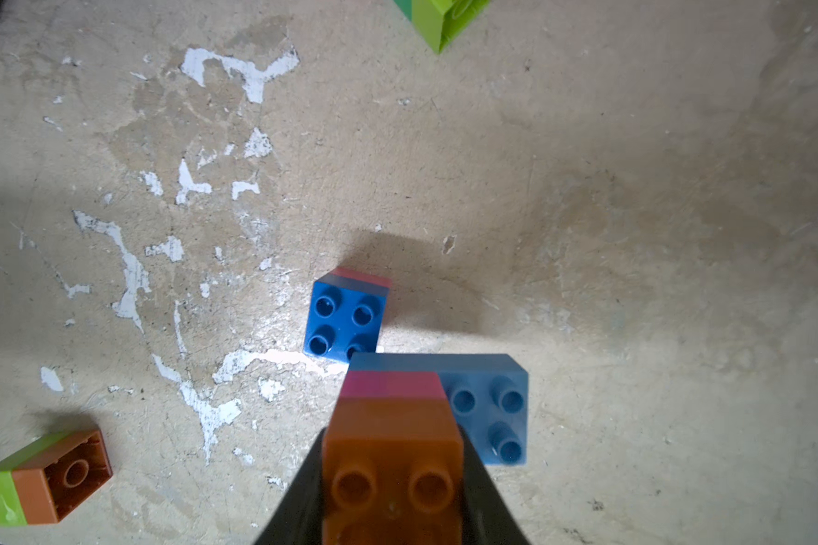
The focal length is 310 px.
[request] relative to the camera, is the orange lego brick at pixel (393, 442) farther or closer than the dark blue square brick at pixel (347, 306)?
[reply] Closer
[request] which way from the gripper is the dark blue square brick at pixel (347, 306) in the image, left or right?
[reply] Left
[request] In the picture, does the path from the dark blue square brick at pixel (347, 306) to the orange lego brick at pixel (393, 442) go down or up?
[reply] Down
